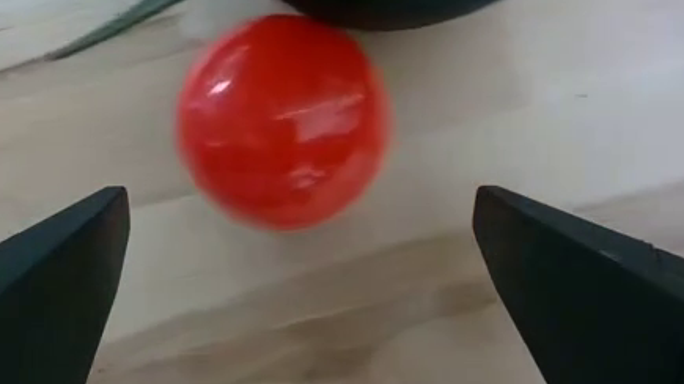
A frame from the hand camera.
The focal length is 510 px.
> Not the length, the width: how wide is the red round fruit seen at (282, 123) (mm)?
approx. 50 millimeters
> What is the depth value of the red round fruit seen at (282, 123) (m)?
approx. 0.117 meters
